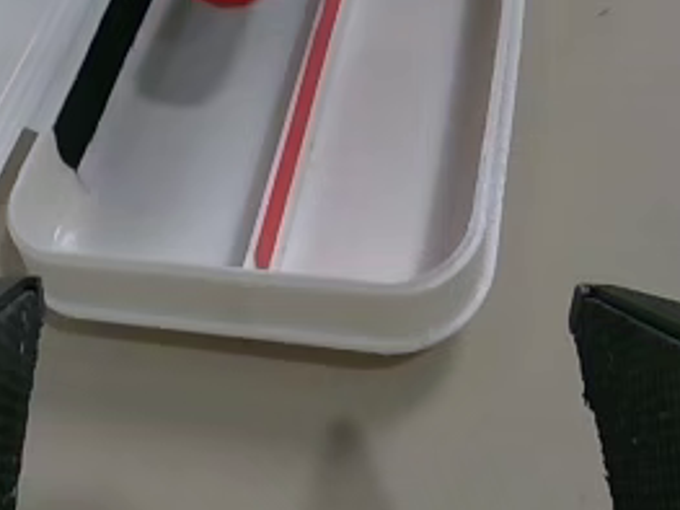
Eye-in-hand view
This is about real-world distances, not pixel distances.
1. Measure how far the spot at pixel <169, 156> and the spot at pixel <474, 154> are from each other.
61 mm.
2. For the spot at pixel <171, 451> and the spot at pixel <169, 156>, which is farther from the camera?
The spot at pixel <169, 156>.
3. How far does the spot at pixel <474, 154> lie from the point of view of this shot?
202 mm.
